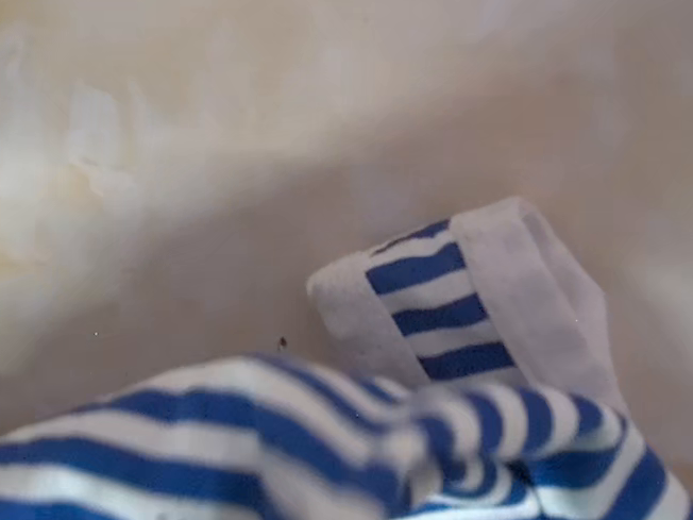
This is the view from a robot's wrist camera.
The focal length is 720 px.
Operator: How far off is the spot at 514,212 from whoever took this picture?
Robot: 13 cm.
Operator: Checking: how far is the spot at 15,68 from my camera right now?
Robot: 15 cm.
Operator: Compute the depth of the spot at 204,35 in camera coordinates.
Robot: 14 cm.
Operator: So how far away from us is the spot at 49,81 in this picture?
Robot: 15 cm.
Operator: Camera-to-spot at 210,37 range?
Robot: 14 cm.
Operator: How far into the scene is the spot at 400,239, counting from the camera?
Robot: 14 cm.
Operator: Depth reading at the spot at 209,78?
Robot: 14 cm.
